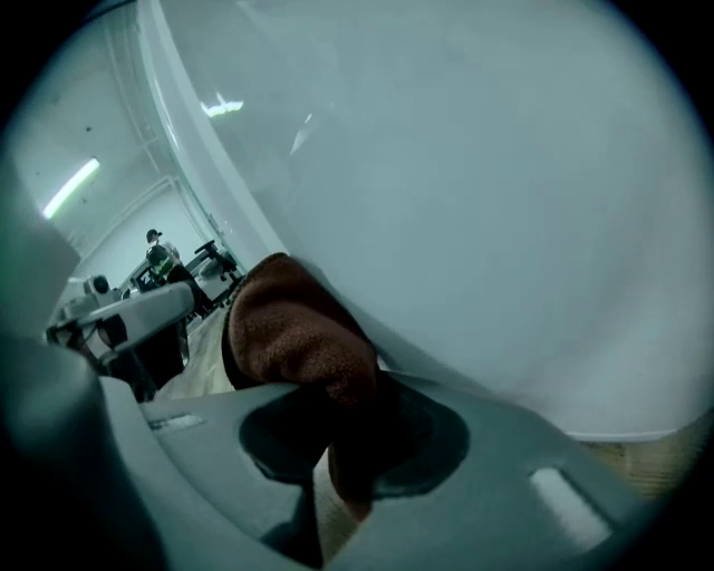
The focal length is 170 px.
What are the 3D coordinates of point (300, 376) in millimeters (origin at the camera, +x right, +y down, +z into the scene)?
(-31, 49, 83)

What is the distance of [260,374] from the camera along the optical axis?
0.281 feet

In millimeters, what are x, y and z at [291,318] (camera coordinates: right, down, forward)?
(-38, 18, 92)

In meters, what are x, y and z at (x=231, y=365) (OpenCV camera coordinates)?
(-0.086, 0.053, 0.093)

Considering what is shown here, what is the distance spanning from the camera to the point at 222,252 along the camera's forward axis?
148.7 centimetres

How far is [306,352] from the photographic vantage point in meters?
0.085

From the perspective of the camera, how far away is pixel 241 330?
3.41 inches

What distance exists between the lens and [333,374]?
81mm

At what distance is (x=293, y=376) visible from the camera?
0.084 meters

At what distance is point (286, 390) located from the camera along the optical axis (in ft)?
0.230

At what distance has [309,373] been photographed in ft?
0.269

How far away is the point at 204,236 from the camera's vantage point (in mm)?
2793
